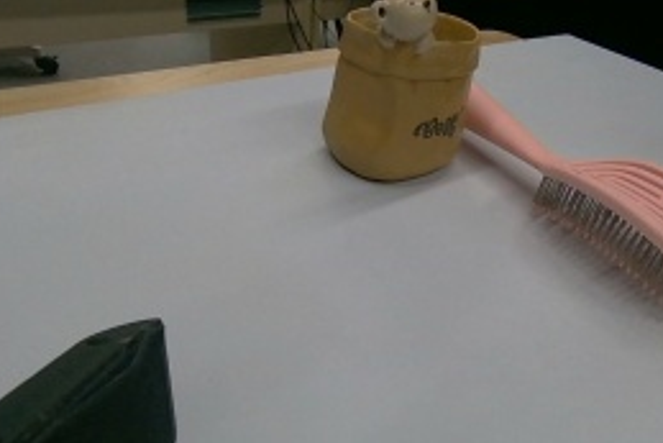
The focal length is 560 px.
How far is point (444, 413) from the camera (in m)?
0.200
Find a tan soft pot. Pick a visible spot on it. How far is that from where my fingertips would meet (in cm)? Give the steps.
Where the fingertips would meet: pixel (426, 341), depth ~ 11.4 cm
Tan soft pot: pixel (392, 121), depth ~ 29.6 cm
Forward = object depth - fingertip depth = 29.6 - 11.4 = 18.2 cm
Right of the fingertips ~ -0.2 cm
Down from the fingertips ~ -10.5 cm
Straight-line distance = sqrt(forward**2 + right**2 + down**2) = sqrt(18.2**2 + (-0.2)**2 + (-10.5)**2) = 21.0 cm
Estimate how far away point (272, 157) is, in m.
0.329
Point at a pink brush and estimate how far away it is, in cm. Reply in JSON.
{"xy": [656, 221], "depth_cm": 25.6}
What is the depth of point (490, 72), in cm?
50.8
